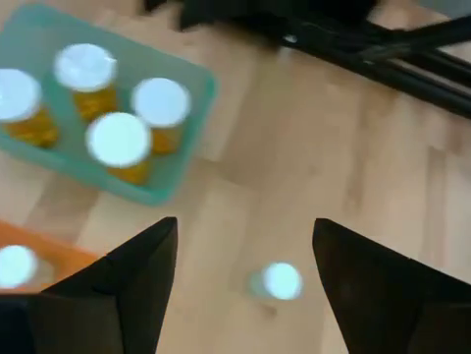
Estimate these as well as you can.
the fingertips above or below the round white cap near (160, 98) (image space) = below
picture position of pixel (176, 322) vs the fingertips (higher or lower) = lower
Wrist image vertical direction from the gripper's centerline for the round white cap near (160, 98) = up
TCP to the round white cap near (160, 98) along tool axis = 16.7 centimeters
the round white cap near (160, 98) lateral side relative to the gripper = left
